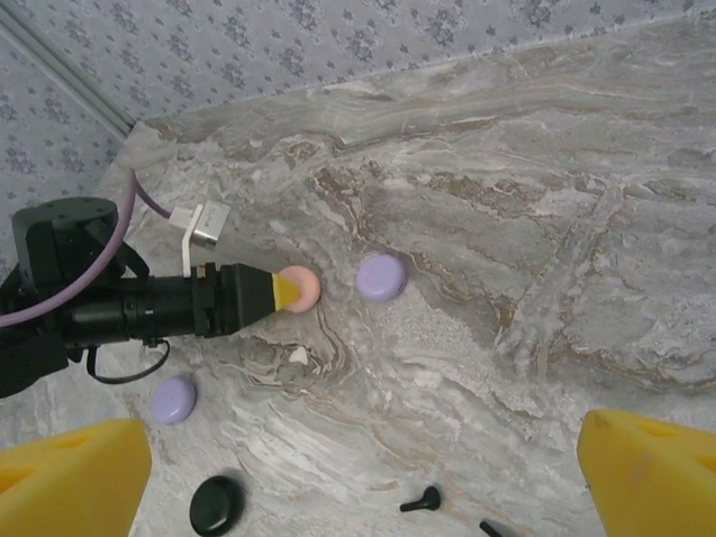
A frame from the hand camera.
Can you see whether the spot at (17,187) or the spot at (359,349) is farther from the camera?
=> spot at (17,187)
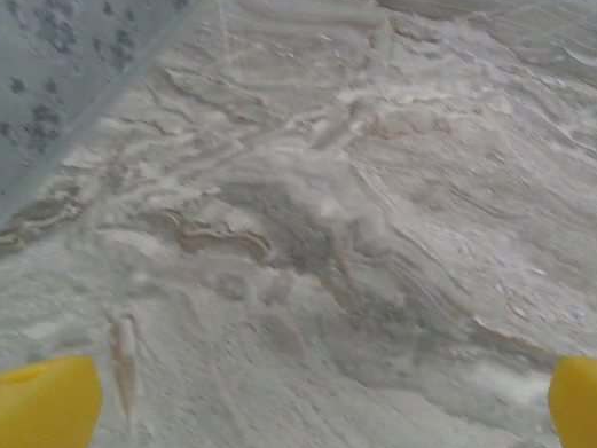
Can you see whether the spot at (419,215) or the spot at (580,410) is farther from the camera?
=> spot at (419,215)
